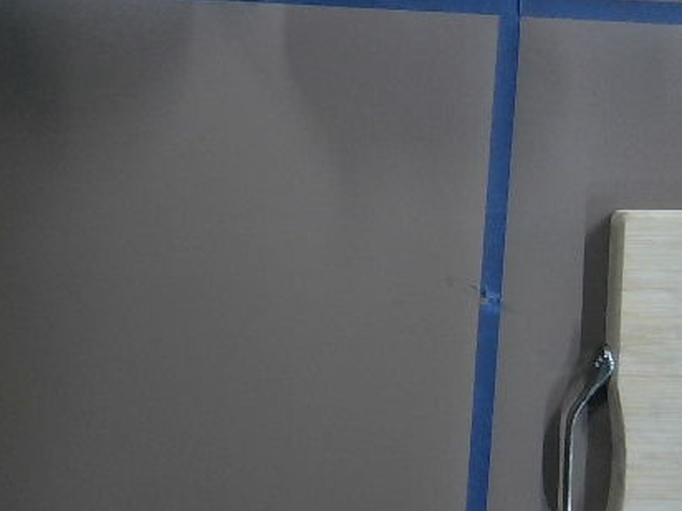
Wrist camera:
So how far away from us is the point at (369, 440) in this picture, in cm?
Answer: 35.7 centimeters.
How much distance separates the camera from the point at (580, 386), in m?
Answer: 0.348 meters.
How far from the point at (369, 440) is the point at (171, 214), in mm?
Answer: 138 millimeters.
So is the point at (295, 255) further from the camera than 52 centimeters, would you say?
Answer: No.
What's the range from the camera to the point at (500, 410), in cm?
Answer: 35.2 centimeters.
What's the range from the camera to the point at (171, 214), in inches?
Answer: 13.9 inches.
